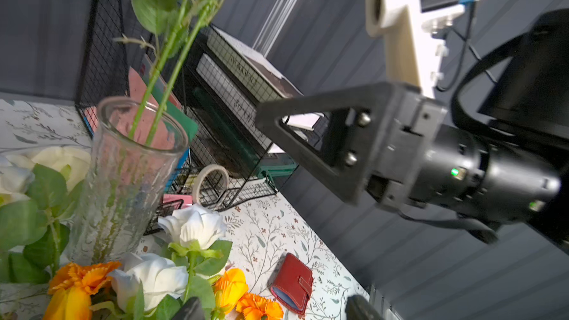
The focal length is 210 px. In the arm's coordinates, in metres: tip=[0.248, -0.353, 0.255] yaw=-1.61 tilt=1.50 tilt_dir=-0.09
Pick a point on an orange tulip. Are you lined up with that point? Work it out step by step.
Orange tulip: at (66, 311)
Where the gripper would land, going straight down: below the picture
Offset right in the picture ~ -0.103 m
Offset up in the picture ~ 0.050 m
Picture right, in the arm's axes = (cos(yaw), sin(yaw)) = (cos(-1.61), sin(-1.61)) = (-0.039, -0.999)
Picture up, in the arm's axes = (-sin(yaw), cos(yaw)) = (0.999, -0.039)
Move = offset right * picture right + offset up * picture up = -0.103 * (-0.039, -0.999) + 0.050 * (0.999, -0.039) = (0.054, 0.101) m
Target = tip + move = (0.248, -0.353) + (0.054, 0.101) = (0.302, -0.252) m
Length of the move = sqrt(0.054**2 + 0.101**2) = 0.115 m
Lined up (within 0.02 m)? 0.115 >= 0.02, so no
